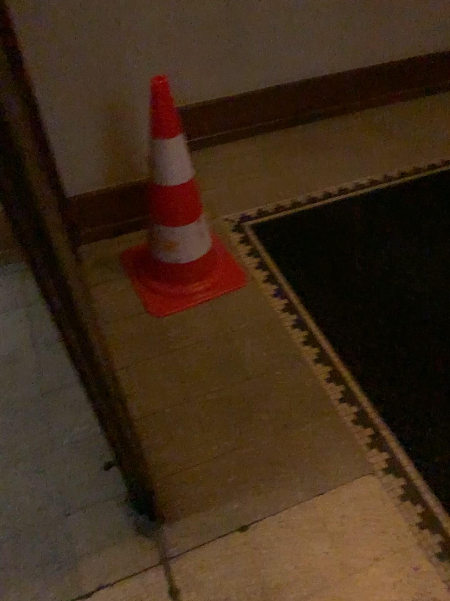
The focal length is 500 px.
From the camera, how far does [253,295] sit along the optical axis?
1842mm

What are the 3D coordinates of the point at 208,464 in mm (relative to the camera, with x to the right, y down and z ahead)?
(-44, 484, 1407)

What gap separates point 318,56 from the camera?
2451 millimetres

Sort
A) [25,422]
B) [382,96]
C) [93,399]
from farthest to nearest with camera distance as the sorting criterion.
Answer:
[382,96]
[25,422]
[93,399]

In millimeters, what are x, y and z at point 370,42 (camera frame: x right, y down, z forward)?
(741, -1275, 2510)

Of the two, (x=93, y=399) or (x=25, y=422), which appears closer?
(x=93, y=399)

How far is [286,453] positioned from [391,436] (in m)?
0.32

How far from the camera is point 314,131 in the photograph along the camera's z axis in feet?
8.56

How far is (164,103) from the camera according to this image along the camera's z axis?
145cm

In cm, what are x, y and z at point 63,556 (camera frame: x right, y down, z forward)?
(-41, 66, 125)

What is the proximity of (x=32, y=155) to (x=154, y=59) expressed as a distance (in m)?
1.56

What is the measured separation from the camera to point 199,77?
229cm

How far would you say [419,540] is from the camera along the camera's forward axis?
1.27 m

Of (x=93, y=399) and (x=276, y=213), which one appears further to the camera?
(x=276, y=213)

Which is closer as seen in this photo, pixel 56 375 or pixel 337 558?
pixel 337 558

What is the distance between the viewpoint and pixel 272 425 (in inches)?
58.4

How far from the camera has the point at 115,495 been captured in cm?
135

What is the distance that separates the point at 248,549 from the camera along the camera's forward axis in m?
1.26

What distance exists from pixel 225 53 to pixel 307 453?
1773mm

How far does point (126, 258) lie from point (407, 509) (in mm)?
1312

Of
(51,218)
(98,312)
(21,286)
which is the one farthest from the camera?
(21,286)

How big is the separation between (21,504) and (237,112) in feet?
6.41

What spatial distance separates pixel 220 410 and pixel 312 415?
28 centimetres
